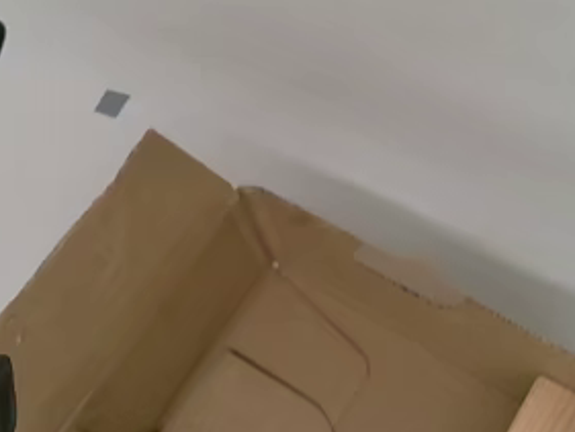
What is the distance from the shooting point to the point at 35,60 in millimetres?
704

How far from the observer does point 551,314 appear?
510mm

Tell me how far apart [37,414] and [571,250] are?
34.8 centimetres

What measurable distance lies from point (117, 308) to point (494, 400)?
0.771ft

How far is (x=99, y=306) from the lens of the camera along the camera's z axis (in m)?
0.412

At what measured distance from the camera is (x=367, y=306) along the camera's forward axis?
1.720 feet

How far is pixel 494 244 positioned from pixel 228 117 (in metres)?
0.228

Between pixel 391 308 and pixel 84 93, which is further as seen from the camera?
pixel 84 93

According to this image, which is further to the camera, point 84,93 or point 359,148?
point 84,93

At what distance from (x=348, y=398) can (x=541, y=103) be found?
10.01 inches

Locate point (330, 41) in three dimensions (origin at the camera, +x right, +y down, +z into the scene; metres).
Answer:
(0.035, -0.138, 0.646)

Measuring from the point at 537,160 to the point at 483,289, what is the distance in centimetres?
10.3

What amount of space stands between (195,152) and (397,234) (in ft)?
0.569

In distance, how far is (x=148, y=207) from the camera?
417 millimetres

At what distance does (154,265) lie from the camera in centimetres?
43.3

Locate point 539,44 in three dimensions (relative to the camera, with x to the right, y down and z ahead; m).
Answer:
(0.187, -0.126, 0.604)

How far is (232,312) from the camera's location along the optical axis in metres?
0.538

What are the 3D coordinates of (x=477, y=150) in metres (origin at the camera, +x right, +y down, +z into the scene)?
(0.136, -0.045, 0.574)

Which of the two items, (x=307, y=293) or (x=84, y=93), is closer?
(x=307, y=293)

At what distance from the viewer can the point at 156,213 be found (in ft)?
1.390

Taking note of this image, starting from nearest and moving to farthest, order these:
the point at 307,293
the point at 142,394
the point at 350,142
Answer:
the point at 142,394, the point at 307,293, the point at 350,142

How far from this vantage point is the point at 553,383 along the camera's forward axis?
0.425m

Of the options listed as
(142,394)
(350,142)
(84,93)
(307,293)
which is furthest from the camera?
(84,93)
